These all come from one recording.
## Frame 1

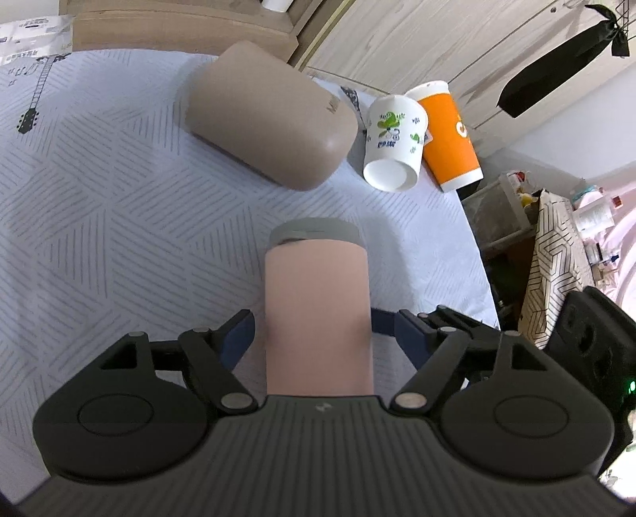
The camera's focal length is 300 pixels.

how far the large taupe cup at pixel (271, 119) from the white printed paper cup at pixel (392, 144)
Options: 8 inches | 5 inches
5 inches

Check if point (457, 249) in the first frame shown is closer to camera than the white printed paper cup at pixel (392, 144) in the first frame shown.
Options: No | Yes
No

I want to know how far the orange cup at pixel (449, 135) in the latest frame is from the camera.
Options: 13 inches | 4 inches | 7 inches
13 inches

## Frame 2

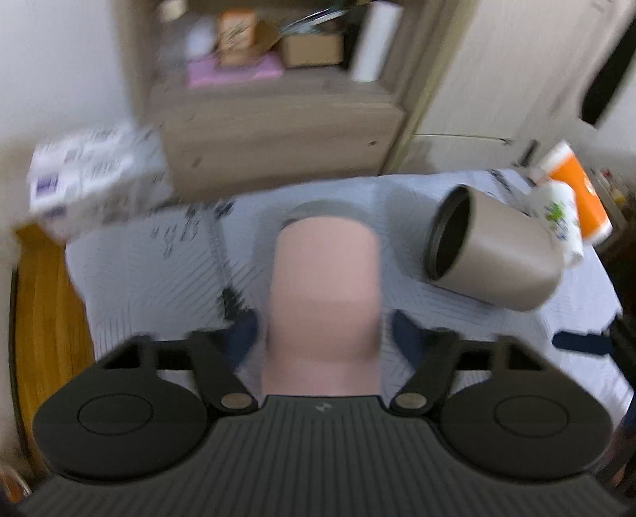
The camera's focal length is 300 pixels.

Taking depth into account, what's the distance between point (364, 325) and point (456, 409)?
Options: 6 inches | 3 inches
3 inches

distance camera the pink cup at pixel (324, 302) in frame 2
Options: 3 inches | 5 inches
5 inches

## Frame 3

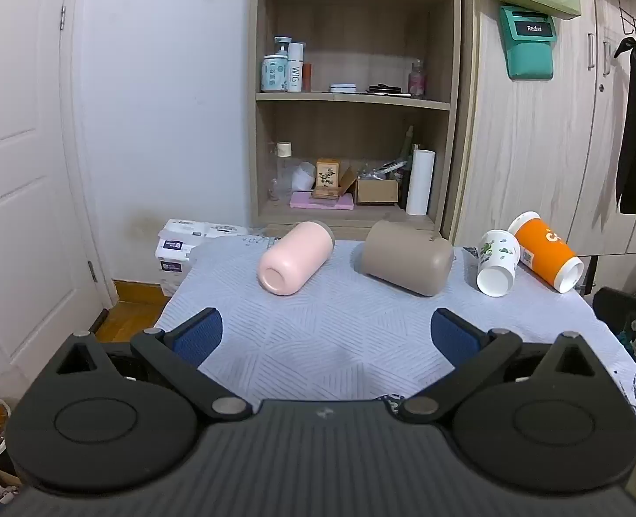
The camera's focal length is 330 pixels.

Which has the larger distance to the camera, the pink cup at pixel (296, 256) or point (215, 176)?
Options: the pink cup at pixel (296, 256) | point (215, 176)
point (215, 176)

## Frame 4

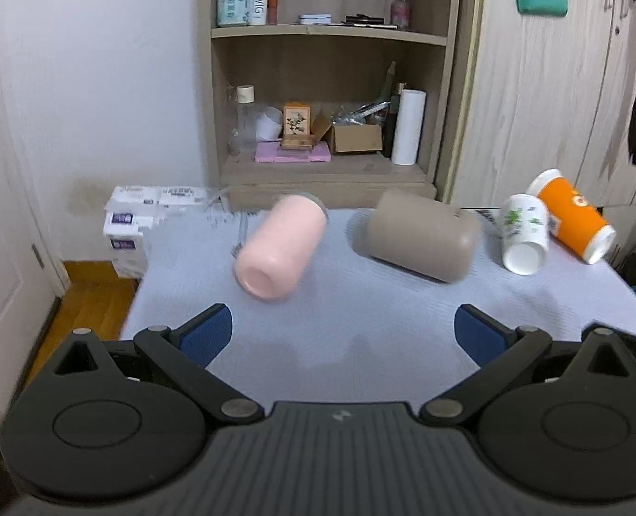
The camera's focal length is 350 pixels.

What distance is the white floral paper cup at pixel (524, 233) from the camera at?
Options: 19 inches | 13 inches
13 inches

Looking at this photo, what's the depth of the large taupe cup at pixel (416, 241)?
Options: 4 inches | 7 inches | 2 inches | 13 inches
13 inches

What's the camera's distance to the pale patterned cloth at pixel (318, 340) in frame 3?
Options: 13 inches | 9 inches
13 inches

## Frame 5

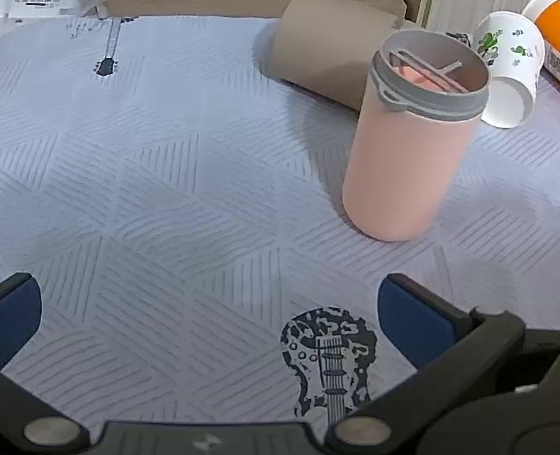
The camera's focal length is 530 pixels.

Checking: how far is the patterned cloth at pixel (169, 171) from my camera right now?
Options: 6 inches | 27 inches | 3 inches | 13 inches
13 inches

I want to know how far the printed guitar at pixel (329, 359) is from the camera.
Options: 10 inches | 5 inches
10 inches

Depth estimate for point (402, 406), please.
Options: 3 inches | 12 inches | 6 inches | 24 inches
3 inches

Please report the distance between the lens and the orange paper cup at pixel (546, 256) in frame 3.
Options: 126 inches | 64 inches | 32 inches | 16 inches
16 inches

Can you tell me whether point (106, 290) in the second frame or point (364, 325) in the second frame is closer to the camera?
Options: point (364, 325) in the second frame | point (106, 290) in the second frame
point (364, 325) in the second frame

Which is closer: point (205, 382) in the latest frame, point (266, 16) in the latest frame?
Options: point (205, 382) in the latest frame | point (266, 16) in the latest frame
point (205, 382) in the latest frame

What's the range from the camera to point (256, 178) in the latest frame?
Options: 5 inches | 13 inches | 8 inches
13 inches

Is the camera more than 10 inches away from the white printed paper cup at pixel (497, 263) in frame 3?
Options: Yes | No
Yes

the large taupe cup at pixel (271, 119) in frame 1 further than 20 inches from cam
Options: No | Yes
No

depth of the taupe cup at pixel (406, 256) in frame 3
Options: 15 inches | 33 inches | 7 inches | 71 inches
15 inches

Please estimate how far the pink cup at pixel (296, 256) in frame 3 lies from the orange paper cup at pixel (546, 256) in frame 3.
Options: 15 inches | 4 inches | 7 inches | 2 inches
15 inches

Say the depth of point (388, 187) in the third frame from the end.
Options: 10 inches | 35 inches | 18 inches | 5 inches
35 inches

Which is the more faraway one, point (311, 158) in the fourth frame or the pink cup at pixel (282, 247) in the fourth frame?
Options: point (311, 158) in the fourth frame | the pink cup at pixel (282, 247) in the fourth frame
point (311, 158) in the fourth frame

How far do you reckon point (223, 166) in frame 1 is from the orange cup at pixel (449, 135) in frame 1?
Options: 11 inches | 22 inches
11 inches

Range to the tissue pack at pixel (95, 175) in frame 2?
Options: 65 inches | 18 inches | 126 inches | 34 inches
18 inches

